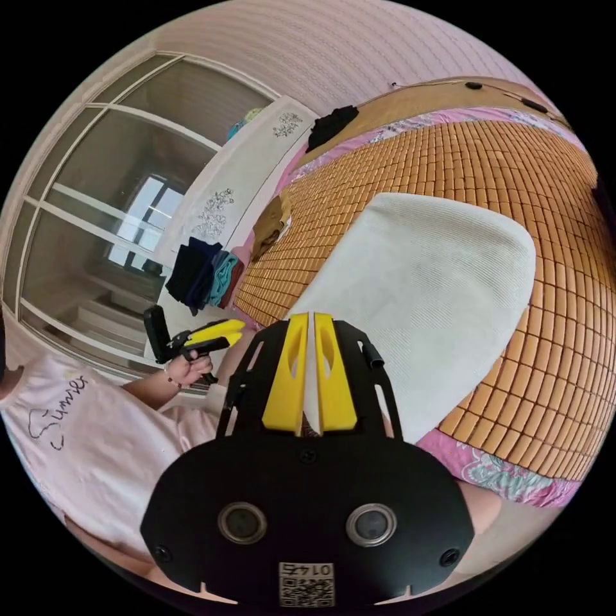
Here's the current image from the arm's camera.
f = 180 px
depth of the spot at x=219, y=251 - 80.6 cm
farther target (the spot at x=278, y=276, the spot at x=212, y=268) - the spot at x=212, y=268
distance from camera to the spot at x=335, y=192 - 57.4 cm
